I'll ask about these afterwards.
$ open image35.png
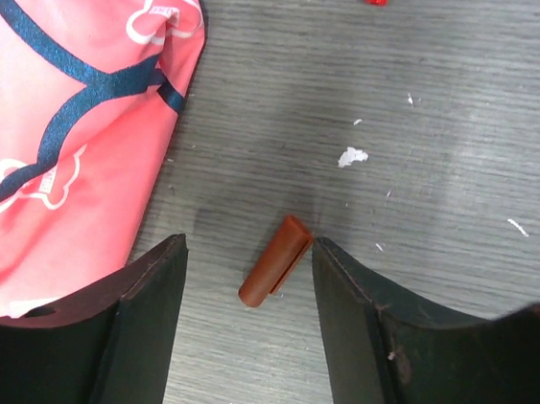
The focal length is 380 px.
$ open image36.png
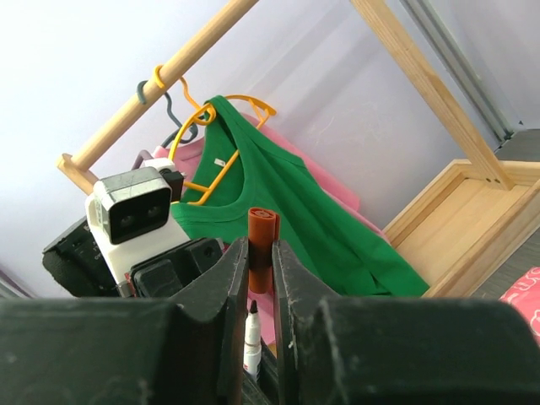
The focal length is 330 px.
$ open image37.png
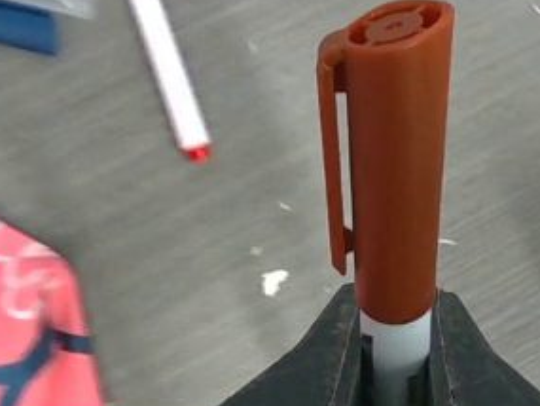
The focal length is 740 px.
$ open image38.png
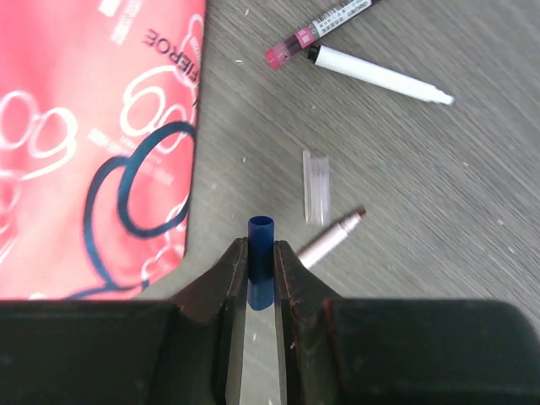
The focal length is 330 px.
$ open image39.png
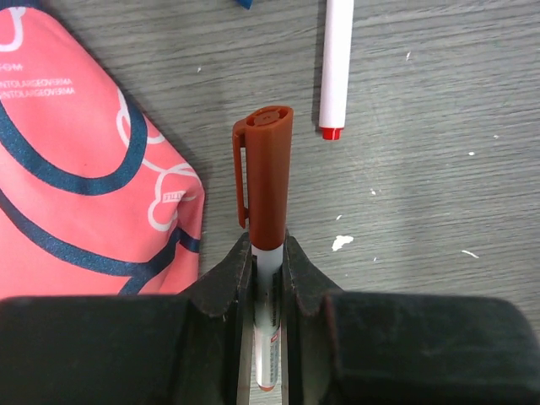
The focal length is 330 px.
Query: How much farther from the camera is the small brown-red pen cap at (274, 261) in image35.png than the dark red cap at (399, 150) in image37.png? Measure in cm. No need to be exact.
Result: 7 cm
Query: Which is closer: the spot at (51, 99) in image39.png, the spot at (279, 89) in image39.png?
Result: the spot at (51, 99) in image39.png
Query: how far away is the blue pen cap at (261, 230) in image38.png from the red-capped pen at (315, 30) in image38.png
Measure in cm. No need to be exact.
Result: 11 cm
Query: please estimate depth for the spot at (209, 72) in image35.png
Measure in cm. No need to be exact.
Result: 13 cm
